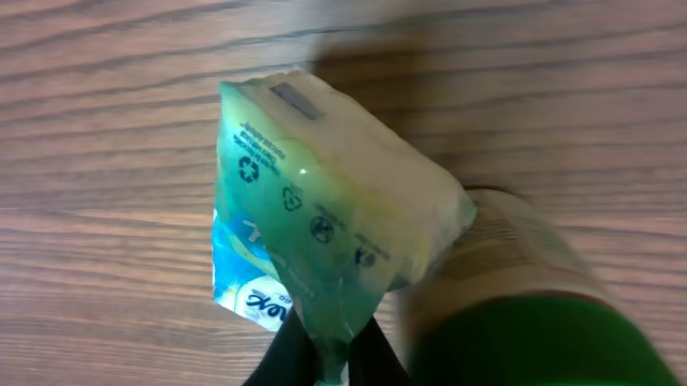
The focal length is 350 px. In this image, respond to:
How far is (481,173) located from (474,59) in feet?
0.14

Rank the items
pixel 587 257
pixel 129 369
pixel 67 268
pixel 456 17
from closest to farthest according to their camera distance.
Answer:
pixel 456 17, pixel 587 257, pixel 67 268, pixel 129 369

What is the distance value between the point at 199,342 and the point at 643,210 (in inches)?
8.78

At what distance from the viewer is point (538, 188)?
0.14 meters

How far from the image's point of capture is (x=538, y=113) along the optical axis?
0.12m

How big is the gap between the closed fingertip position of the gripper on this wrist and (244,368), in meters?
0.14

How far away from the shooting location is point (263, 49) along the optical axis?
123mm

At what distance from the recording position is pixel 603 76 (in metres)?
0.12

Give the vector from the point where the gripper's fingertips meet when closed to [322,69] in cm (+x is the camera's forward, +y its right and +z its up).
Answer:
(2.9, -0.6, 7.9)

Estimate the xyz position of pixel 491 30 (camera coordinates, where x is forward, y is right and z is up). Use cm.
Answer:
(11.4, 5.0, 5.3)

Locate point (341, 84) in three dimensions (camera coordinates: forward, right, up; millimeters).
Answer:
(126, 1, 39)

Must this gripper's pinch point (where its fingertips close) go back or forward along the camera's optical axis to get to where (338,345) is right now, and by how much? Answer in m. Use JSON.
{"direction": "back", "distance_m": 0.022}

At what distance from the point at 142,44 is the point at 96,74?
0.94 inches

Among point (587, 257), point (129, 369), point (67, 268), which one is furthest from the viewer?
point (129, 369)

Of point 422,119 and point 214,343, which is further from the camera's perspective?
point 214,343

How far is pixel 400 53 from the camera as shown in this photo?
0.12m

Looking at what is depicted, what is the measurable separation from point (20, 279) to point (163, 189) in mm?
111

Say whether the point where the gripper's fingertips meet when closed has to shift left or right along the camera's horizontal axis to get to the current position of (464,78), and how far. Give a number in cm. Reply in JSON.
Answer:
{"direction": "right", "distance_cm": 4.3}

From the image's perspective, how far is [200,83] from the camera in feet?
0.43

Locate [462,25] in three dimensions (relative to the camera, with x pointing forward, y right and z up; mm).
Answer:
(114, 40, 55)

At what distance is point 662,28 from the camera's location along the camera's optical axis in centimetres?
10.9

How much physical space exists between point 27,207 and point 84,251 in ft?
0.10

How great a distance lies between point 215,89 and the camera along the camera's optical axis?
0.13 metres

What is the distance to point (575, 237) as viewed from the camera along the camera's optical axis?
0.15 meters

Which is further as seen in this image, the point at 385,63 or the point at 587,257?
the point at 587,257

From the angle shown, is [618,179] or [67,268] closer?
[618,179]

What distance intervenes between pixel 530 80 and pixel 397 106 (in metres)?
0.05
